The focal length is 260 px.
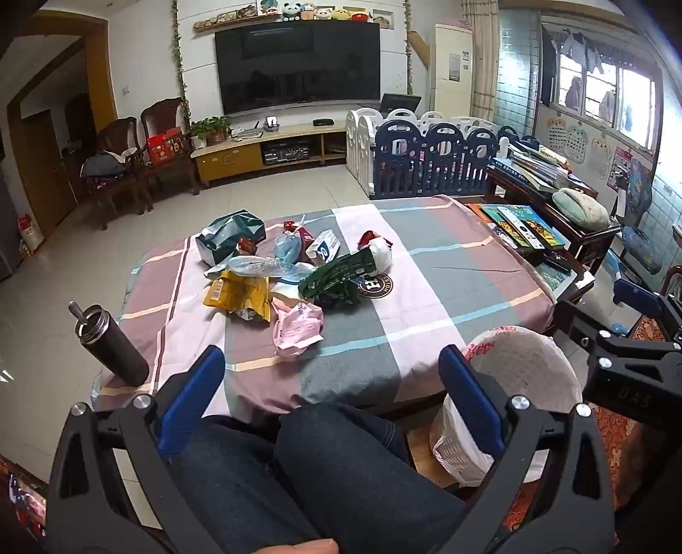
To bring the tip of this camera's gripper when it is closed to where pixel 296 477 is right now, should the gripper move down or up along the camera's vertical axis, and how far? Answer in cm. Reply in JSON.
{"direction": "down", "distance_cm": 19.1}

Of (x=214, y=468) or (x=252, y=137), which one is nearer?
(x=214, y=468)

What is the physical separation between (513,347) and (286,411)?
428 millimetres

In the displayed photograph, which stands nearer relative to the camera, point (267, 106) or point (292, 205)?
point (292, 205)

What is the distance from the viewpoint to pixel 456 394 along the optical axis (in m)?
0.09

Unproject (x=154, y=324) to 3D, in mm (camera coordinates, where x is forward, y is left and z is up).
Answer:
(460, 375, -109)

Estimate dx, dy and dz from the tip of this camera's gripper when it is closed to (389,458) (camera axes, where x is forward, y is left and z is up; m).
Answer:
(0.101, -0.066, -0.170)

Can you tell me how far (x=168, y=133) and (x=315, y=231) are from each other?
2339 millimetres

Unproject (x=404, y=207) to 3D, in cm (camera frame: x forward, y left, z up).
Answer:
(76.9, -22.9, 20.4)

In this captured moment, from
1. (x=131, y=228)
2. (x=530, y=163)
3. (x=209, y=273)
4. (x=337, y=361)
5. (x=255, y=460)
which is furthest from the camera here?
(x=131, y=228)

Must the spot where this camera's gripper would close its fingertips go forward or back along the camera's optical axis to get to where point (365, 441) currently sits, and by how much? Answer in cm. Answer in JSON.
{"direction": "forward", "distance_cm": 11.8}

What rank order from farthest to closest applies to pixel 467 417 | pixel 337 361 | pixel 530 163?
1. pixel 530 163
2. pixel 337 361
3. pixel 467 417

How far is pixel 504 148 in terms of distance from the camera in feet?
5.45

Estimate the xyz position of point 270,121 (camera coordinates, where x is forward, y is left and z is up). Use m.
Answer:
(2.220, 0.592, 1.499)

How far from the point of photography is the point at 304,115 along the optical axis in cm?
243.0

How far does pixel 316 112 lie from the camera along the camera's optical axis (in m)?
2.44

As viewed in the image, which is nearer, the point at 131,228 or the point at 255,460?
the point at 255,460

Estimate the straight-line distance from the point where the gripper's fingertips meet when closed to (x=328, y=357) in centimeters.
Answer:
29.1

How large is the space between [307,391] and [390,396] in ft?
0.46

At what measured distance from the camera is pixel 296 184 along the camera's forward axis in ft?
7.13

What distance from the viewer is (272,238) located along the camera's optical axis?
26.10 inches

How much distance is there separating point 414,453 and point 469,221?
2.128ft

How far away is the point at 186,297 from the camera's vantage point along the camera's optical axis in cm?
52.0

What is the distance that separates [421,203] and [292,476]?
79.5cm

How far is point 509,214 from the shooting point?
65.1 cm

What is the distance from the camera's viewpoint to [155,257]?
637 mm

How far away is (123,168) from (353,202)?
2279 millimetres
